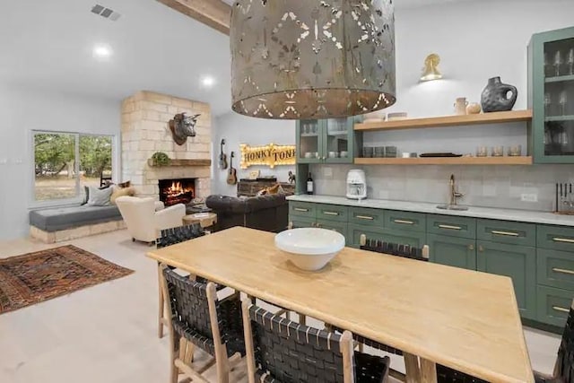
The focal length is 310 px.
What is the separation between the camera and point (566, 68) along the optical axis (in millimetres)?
2645

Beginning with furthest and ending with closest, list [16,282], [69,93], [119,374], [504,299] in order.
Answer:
[69,93]
[16,282]
[119,374]
[504,299]

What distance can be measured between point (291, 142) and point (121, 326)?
600 centimetres

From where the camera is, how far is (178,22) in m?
4.88

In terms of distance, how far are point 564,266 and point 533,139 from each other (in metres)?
1.08

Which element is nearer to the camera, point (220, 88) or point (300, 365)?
point (300, 365)

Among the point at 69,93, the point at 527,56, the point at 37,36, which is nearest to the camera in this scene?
the point at 527,56

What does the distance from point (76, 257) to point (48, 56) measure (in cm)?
320

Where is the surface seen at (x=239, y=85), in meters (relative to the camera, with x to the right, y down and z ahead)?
(-0.19, -0.42, 1.23)

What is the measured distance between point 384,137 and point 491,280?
2527 millimetres

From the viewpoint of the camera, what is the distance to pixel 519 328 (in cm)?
112

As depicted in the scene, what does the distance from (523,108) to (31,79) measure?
724cm

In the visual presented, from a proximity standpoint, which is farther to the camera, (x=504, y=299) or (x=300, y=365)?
(x=504, y=299)

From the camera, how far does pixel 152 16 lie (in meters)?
4.58

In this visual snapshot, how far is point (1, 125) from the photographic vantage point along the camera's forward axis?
5.39 meters

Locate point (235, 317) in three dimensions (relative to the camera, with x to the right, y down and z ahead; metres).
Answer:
(-0.31, 0.76, 1.87)

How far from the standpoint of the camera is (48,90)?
5.88 metres

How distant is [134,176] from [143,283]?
3.83 m

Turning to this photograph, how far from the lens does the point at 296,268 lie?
5.74 ft

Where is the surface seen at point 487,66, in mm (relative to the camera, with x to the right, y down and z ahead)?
(2038, -1268, 3158)

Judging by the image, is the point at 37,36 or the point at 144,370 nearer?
the point at 144,370

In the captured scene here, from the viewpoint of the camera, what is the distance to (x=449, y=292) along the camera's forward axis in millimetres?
1424

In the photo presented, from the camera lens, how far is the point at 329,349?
1010mm
